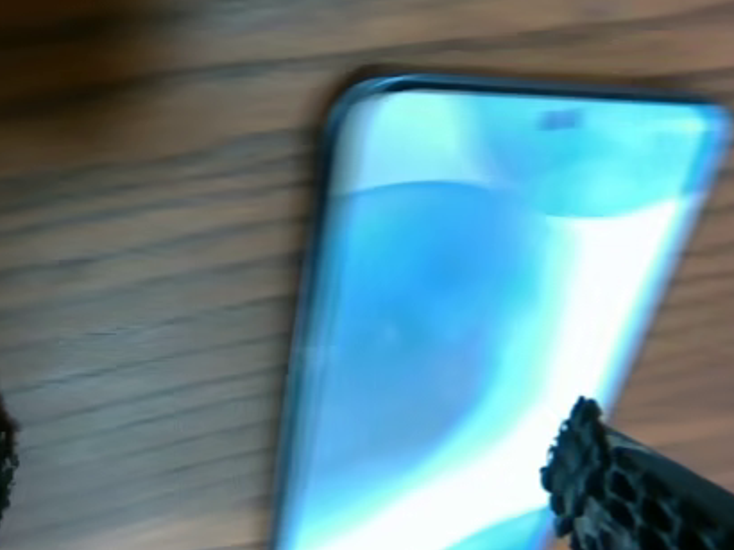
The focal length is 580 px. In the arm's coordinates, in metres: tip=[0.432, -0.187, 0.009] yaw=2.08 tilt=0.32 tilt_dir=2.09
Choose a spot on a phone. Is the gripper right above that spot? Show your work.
Phone: at (512, 190)
Going straight down, the gripper lands at: (259, 386)
Error right in the image ~ 0.043 m
Error up in the image ~ 0.037 m
Image right, in the arm's axes = (cos(yaw), sin(yaw)) = (cos(2.08), sin(2.08)) = (-0.487, 0.873)
Image up, in the arm's axes = (-sin(yaw), cos(yaw)) = (-0.873, -0.487)
Move = error right * image right + error up * image up = 0.043 * (-0.487, 0.873) + 0.037 * (-0.873, -0.487) = (-0.053, 0.020) m
Target = tip + move = (0.432, -0.187) + (-0.053, 0.020) = (0.379, -0.167) m
Distance to move = sqrt((-0.053)**2 + 0.020**2) = 0.057 m
Lined up (within 0.02 m)? 0.057 >= 0.02, so no
